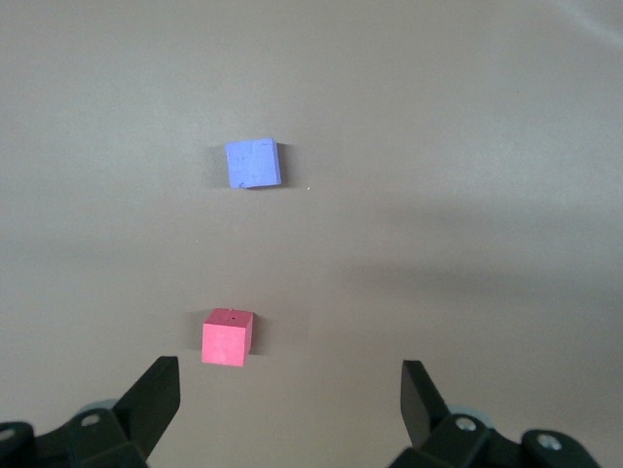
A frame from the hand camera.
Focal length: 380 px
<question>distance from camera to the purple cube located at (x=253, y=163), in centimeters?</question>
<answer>Close to 49 centimeters.</answer>
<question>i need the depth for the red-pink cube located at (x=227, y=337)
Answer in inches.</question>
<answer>I'd say 21 inches.</answer>
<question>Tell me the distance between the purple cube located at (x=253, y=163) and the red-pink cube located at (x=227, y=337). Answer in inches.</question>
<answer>Looks like 10 inches.</answer>
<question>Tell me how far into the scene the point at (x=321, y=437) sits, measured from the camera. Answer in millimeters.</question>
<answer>The depth is 616 millimeters.</answer>
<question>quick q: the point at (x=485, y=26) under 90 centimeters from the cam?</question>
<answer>Yes.</answer>
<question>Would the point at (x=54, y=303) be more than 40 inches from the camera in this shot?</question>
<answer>No.</answer>
